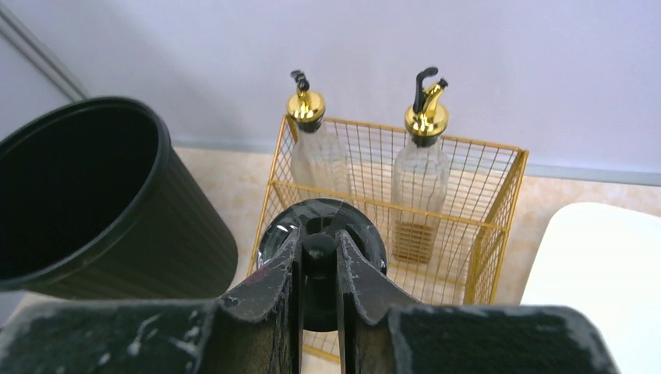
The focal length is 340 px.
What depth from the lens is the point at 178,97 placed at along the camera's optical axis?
2.148 ft

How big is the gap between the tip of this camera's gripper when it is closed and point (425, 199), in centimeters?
21.1

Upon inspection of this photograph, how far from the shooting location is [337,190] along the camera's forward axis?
1.258 ft

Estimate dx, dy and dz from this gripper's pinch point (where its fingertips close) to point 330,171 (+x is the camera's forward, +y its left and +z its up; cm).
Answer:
(21.5, -0.4, 3.9)

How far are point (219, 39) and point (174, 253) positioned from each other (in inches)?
13.21

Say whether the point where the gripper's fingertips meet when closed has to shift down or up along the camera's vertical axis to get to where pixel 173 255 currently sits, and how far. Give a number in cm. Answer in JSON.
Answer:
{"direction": "down", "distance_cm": 5.7}

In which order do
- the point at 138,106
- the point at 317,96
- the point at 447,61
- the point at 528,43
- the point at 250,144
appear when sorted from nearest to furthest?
the point at 317,96
the point at 138,106
the point at 528,43
the point at 447,61
the point at 250,144

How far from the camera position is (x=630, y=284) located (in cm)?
44.7

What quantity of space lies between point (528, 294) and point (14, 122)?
86.1cm

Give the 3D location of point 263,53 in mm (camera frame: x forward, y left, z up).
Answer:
(527, 105, 213)

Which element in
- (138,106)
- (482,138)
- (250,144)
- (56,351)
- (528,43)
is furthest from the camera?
(250,144)

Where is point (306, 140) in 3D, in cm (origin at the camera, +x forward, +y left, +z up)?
(33.7, 2.4, 4.9)

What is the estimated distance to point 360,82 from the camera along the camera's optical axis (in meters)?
0.535

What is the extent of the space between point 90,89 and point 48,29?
5.34 inches

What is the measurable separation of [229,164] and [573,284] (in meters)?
0.613

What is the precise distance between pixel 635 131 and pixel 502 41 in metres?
0.261

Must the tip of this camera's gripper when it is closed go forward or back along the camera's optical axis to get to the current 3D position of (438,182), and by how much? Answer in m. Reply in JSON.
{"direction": "forward", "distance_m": 0.172}

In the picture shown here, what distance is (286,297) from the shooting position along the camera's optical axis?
8.0 cm

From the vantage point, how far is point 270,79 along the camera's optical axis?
568 mm

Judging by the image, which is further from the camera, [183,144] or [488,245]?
[183,144]

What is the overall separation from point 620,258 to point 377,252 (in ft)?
1.605

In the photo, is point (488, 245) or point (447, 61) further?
point (447, 61)

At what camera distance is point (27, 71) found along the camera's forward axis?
0.607 m

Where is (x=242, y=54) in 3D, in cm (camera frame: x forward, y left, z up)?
(53.8, 14.1, 21.7)

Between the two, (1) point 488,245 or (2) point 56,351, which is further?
(1) point 488,245

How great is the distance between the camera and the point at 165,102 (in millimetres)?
675

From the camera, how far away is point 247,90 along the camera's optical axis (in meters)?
0.602
